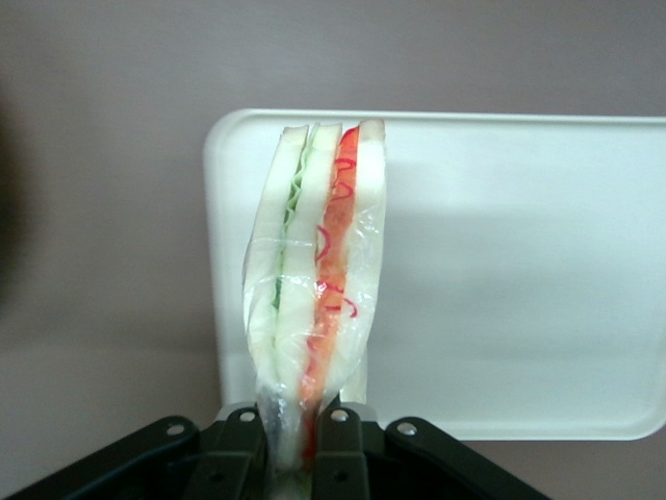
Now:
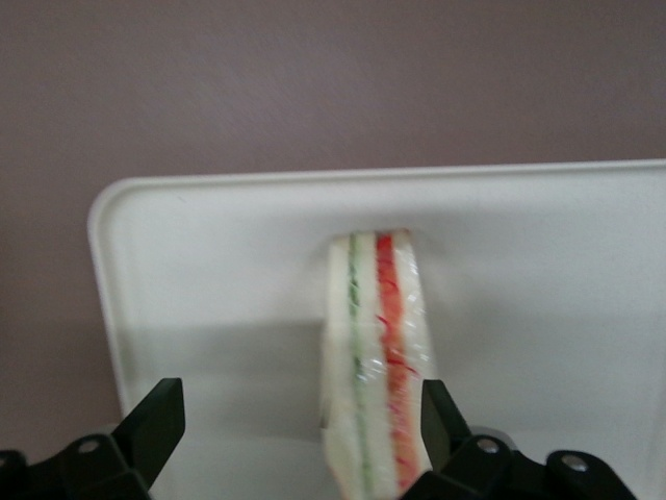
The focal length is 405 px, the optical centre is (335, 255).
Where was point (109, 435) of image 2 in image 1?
on the gripper
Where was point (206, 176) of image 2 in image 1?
[319, 112]
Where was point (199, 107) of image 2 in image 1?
[319, 51]
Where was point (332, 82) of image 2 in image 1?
[434, 38]
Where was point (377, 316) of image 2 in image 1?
moved
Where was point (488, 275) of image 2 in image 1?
[545, 213]
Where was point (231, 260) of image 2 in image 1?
hidden
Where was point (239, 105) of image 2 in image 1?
[354, 52]
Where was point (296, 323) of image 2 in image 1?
hidden
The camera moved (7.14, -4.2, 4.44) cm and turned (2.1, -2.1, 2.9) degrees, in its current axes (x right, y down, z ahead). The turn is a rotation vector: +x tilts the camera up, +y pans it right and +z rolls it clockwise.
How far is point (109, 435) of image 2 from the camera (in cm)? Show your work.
Match in image 1: it moves with the camera, so can't triangulate
Depth by eye ≈ 11.0 cm
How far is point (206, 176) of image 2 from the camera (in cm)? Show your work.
Match in image 1: (319, 112)
Lens distortion: small
With the camera's turn undone = (319, 112) rotated by (-2.1, 2.1, -2.9) degrees = (327, 129)
Shift in x = 327 - 206 = 121 px
Pixels from centre = 327 - 335 = -8 px
Depth = (focal length * move right - pixels from centre * move ahead) / shift = (405 * 7.14 - (-8) * 4.44) / 121 = (2891.7 - (-35.52)) / 121 = 2927.22 / 121 = 24.2 cm
